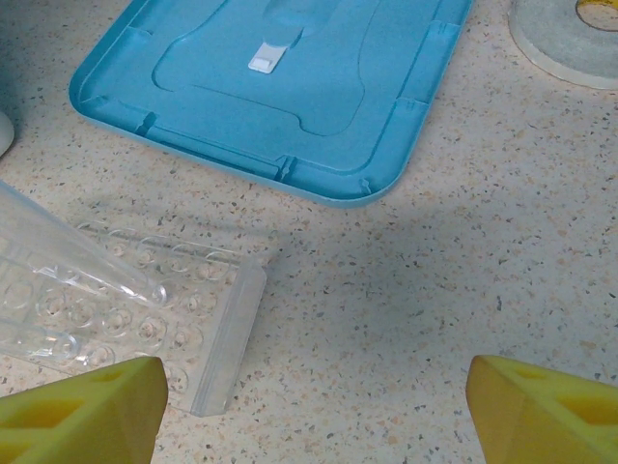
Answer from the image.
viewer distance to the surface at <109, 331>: 211 mm
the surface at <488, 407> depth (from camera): 84 mm
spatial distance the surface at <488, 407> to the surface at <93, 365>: 199 mm
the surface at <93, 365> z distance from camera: 202 mm
